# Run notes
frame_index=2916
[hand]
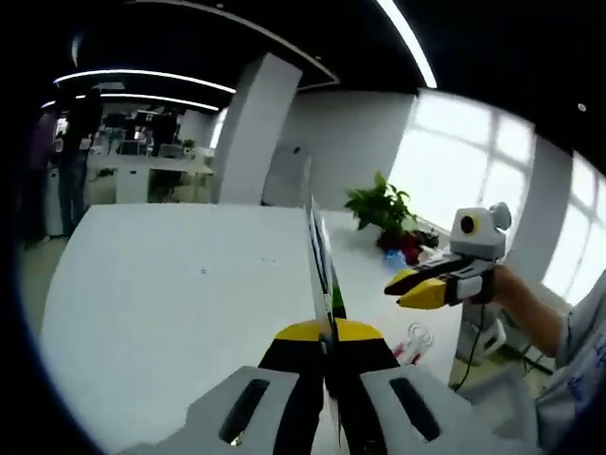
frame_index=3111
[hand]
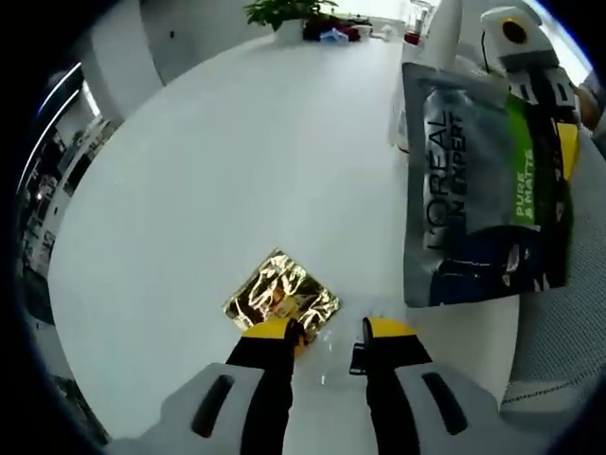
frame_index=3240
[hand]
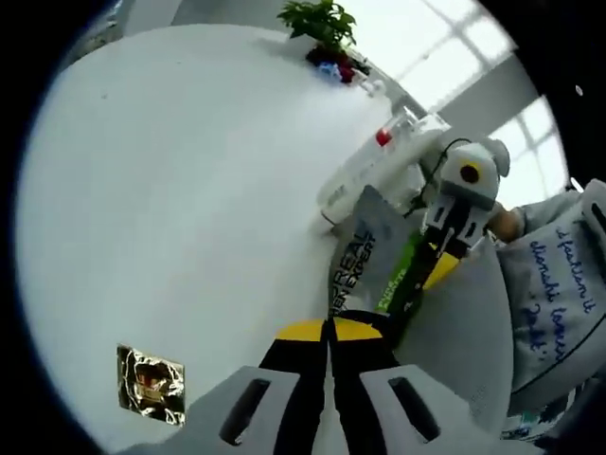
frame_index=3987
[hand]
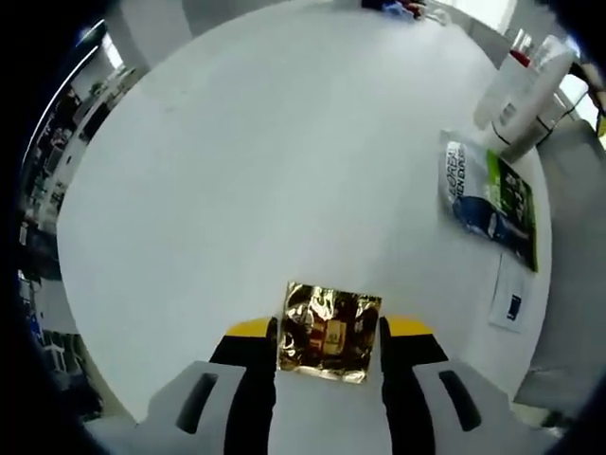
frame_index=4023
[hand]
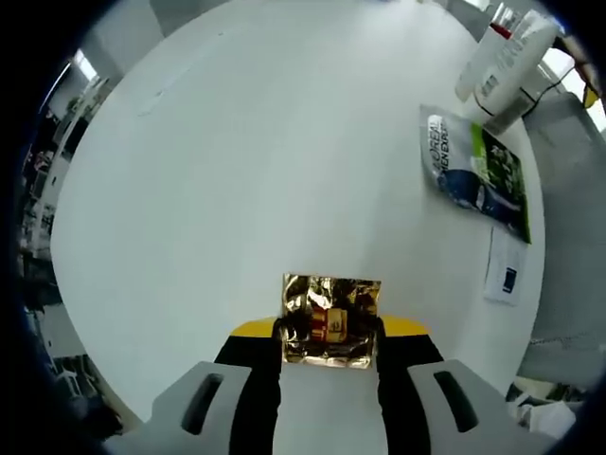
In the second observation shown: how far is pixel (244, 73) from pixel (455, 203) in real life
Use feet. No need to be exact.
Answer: 2ft
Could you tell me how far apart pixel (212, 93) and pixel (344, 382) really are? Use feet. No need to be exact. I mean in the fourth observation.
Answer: 1ft
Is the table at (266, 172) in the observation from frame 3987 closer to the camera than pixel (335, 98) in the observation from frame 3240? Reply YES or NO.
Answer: YES
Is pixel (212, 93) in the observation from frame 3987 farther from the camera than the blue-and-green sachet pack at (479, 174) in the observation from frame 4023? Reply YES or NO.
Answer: YES
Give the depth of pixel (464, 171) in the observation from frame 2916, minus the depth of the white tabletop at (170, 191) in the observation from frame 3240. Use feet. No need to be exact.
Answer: 5ft
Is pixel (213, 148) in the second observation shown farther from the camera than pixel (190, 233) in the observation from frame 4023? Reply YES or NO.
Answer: YES
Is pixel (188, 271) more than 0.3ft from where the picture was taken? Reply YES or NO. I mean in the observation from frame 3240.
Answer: YES
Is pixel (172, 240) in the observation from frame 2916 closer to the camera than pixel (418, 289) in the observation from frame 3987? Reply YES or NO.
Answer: NO
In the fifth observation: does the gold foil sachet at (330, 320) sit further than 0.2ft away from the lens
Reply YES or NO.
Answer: YES
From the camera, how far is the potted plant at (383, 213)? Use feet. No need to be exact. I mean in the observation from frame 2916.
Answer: 3ft
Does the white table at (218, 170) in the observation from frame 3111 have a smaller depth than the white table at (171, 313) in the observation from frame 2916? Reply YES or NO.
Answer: YES
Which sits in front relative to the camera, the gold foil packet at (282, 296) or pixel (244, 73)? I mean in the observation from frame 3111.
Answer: the gold foil packet at (282, 296)
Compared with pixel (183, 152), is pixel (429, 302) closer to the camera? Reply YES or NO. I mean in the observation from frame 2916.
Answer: YES
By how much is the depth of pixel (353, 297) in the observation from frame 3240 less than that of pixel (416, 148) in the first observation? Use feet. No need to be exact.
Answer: 7ft
